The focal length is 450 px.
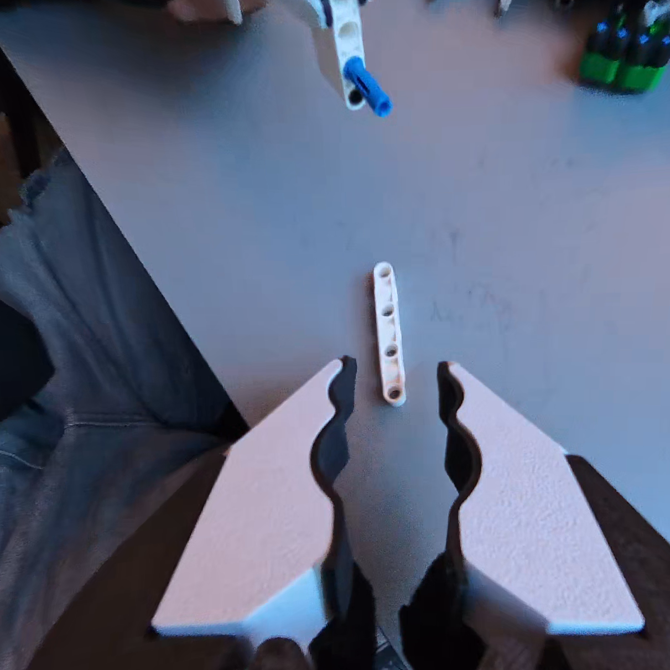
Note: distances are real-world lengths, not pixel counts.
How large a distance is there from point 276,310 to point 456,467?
0.373 ft

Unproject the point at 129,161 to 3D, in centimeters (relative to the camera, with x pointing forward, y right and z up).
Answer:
(24.3, -9.2, 7.6)

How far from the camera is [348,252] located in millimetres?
193

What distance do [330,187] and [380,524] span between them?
0.466 ft

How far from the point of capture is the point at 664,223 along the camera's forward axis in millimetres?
161

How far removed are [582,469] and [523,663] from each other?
0.144 ft

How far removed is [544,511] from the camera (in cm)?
7.1

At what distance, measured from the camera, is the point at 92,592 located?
0.068 m

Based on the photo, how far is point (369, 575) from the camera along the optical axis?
143 mm

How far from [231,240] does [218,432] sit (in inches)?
10.14

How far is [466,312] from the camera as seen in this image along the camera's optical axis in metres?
0.170

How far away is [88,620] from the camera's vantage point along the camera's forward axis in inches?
2.49

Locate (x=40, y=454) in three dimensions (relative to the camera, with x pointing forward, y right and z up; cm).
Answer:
(33.5, -20.1, -8.8)

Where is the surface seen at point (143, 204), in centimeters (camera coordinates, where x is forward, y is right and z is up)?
(23.1, -8.3, 5.5)

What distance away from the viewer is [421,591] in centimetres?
13.6

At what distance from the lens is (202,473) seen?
0.091m
